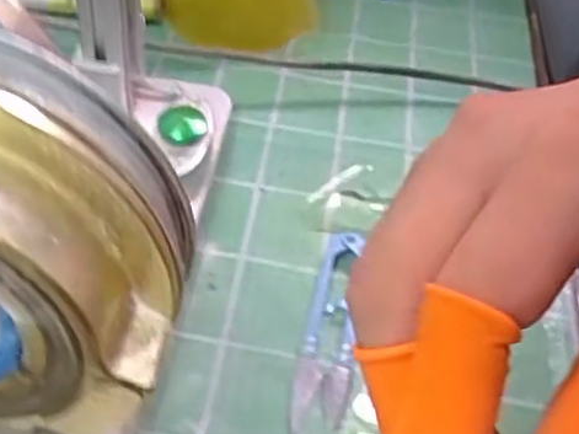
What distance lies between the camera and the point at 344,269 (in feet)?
1.288

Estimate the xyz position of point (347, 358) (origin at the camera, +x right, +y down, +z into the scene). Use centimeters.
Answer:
(2.4, 6.0, 36.1)

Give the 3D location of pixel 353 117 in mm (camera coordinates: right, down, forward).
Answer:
(37, -59, 470)

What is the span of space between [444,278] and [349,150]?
26.8cm

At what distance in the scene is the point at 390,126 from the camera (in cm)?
46.9

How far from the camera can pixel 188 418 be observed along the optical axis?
33.8cm

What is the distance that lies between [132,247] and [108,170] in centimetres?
2.3

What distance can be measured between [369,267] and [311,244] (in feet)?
0.671

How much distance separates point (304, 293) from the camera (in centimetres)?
38.8

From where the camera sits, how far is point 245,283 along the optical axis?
0.387m

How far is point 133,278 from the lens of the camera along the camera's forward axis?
196mm

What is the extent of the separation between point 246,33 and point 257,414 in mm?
266

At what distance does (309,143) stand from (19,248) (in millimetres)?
298

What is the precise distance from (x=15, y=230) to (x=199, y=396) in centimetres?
19.7

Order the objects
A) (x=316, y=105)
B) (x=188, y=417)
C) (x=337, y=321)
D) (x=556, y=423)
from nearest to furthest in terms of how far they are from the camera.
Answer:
1. (x=556, y=423)
2. (x=188, y=417)
3. (x=337, y=321)
4. (x=316, y=105)

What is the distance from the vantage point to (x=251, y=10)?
0.495m

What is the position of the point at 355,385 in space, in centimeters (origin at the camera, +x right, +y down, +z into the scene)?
(2.7, 7.0, 35.4)

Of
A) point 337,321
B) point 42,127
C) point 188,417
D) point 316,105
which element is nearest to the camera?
point 42,127

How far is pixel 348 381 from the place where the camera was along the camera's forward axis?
355mm

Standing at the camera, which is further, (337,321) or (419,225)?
(337,321)

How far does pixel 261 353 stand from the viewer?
0.362 metres

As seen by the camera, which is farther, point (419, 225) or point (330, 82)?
point (330, 82)

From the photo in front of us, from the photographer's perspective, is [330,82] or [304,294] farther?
[330,82]
